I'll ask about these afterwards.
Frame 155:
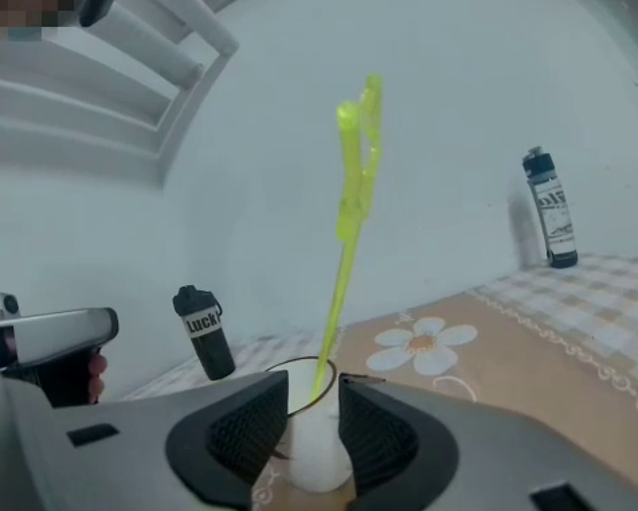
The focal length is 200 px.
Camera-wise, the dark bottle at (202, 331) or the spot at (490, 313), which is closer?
It's the spot at (490, 313).
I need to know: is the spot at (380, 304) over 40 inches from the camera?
nope
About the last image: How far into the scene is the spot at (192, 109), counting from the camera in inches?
I'd say 26.4 inches.
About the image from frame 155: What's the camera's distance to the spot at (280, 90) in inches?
Somewhere near 21.9 inches.
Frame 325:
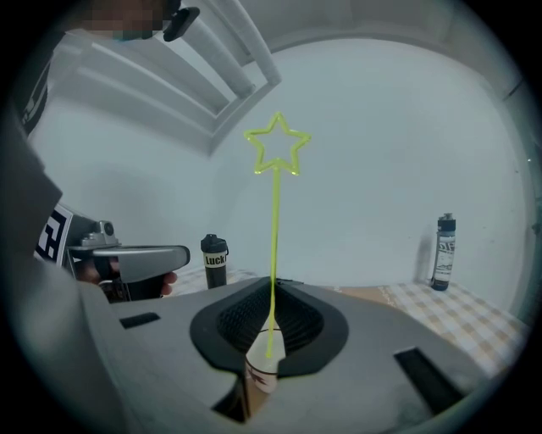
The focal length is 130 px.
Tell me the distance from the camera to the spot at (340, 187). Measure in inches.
It's 18.0 inches away.
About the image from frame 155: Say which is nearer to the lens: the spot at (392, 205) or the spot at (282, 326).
The spot at (392, 205) is in front.
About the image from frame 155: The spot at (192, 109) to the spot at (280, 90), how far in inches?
My estimate is 16.5 inches.
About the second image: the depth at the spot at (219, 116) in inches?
That's 30.4 inches.
